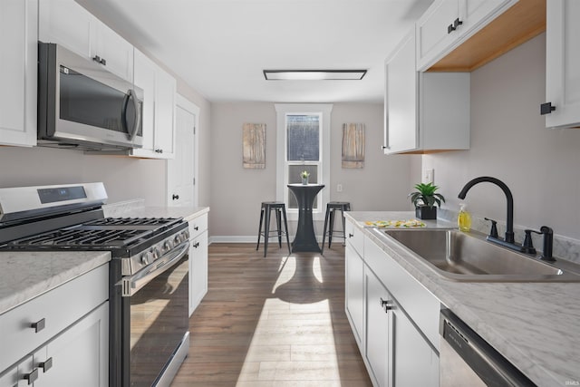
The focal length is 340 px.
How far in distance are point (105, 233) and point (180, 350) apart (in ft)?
2.85

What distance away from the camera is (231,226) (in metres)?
5.70

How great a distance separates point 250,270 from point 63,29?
311cm

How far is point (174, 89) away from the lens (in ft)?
10.2

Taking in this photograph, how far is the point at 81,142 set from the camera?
1.76 m

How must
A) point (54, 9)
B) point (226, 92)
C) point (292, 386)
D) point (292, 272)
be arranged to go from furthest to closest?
1. point (226, 92)
2. point (292, 272)
3. point (292, 386)
4. point (54, 9)

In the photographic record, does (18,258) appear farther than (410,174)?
No

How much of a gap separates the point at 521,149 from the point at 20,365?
208 cm

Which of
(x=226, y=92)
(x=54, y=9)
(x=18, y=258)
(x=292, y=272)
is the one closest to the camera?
(x=18, y=258)

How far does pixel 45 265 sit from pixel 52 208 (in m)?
0.79

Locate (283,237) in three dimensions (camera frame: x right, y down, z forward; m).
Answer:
(-0.11, 0.74, 5.69)

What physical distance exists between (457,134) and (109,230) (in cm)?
210

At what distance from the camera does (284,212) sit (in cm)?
514

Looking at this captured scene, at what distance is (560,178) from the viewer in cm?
139

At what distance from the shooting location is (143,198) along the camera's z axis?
3244 mm

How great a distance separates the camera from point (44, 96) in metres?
1.46

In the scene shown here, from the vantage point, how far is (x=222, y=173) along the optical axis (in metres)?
5.68

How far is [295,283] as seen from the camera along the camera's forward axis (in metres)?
3.68

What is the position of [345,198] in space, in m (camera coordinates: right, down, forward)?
(0.93, 0.09, 5.69)

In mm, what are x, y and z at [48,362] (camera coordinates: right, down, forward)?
(-701, 492, 989)

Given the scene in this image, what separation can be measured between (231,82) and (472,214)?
335 centimetres

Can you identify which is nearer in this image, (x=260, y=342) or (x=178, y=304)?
(x=178, y=304)

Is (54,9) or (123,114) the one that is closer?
(54,9)
